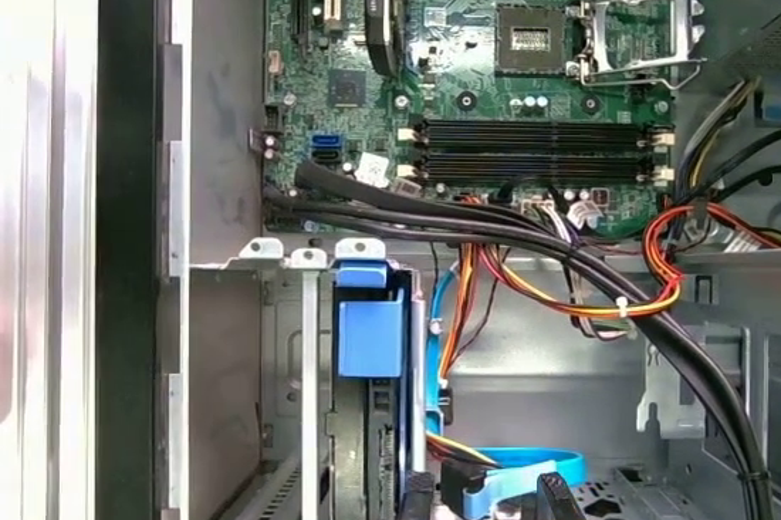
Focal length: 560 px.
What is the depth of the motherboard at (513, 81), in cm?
33.0
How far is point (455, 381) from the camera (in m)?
0.354
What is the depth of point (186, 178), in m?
0.184
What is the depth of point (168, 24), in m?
0.182
